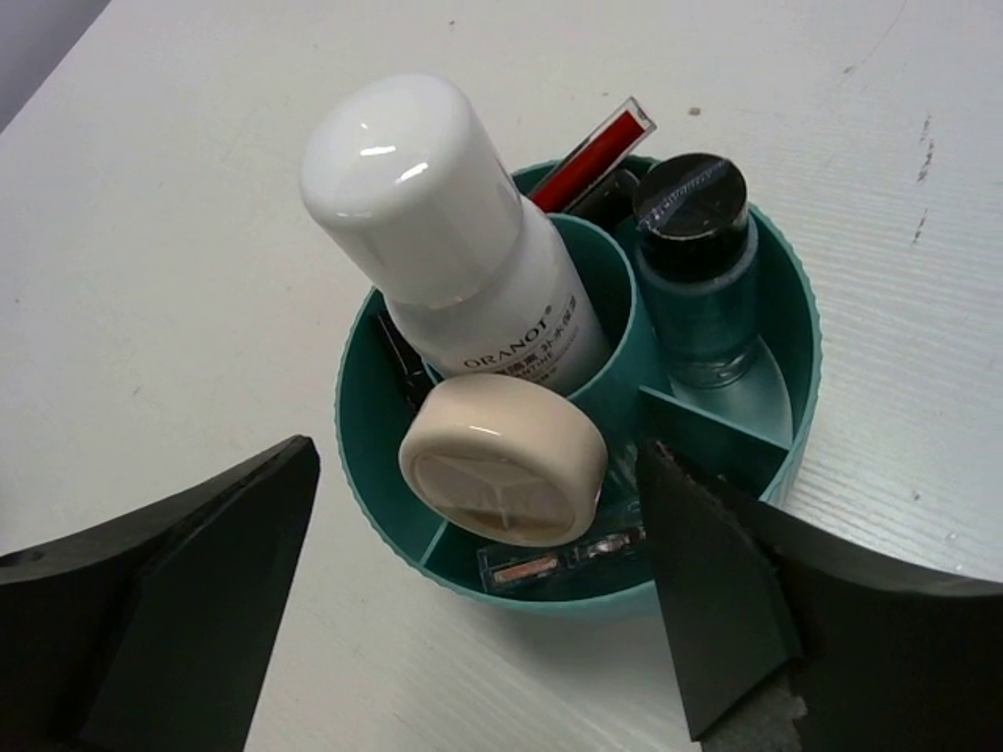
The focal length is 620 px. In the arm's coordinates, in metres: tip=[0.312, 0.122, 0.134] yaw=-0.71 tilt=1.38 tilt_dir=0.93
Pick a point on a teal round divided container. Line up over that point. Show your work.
Teal round divided container: pixel (743, 430)
Where the gripper would land: (476, 453)
Offset right in the image ≈ 0.062 m
Offset up in the image ≈ 0.006 m
Image right, in the arm's axes = (cos(yaw), sin(yaw)) = (cos(-0.71), sin(-0.71)) = (0.758, -0.652)
Image up, in the arm's axes = (-sin(yaw), cos(yaw)) = (0.652, 0.758)
Move = offset right · image right + offset up · image up = 0.062 · (0.758, -0.652) + 0.006 · (0.652, 0.758) = (0.051, -0.036) m
Goal = tip + move = (0.312, 0.122) + (0.051, -0.036) = (0.363, 0.086) m
Length of the move = √(0.051² + (-0.036)²) = 0.062 m
Lined up to begin with (within 0.02 m)? 0.062 ≥ 0.02, so no
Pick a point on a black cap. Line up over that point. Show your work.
Black cap: pixel (691, 202)
Where the gripper would land: (476, 453)
Offset right in the image ≈ 0.059 m
Offset up in the image ≈ 0.061 m
Image right, in the arm's axes = (cos(yaw), sin(yaw)) = (cos(-0.71), sin(-0.71)) = (0.758, -0.652)
Image up, in the arm's axes = (-sin(yaw), cos(yaw)) = (0.652, 0.758)
Move = offset right · image right + offset up · image up = 0.059 · (0.758, -0.652) + 0.061 · (0.652, 0.758) = (0.084, 0.008) m
Goal = tip + move = (0.312, 0.122) + (0.084, 0.008) = (0.396, 0.130) m
Length of the move = √(0.084² + 0.008²) = 0.084 m
Lined up to begin with (within 0.02 m)? 0.084 ≥ 0.02, so no
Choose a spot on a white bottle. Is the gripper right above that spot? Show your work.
White bottle: pixel (405, 180)
Where the gripper would land: (476, 453)
Offset right in the image ≈ 0.013 m, after correcting for the viewing angle (in raw pixels, the point is left of the landing spot)
Offset up in the image ≈ 0.023 m
Image right, in the arm's axes = (cos(yaw), sin(yaw)) = (cos(-0.71), sin(-0.71)) = (0.758, -0.652)
Image up, in the arm's axes = (-sin(yaw), cos(yaw)) = (0.652, 0.758)
Move = offset right · image right + offset up · image up = 0.013 · (0.758, -0.652) + 0.023 · (0.652, 0.758) = (0.025, 0.009) m
Goal = tip + move = (0.312, 0.122) + (0.025, 0.009) = (0.337, 0.131) m
Length of the move = √(0.025² + 0.009²) = 0.027 m
Lined up (within 0.02 m)? 0.027 ≥ 0.02, so no
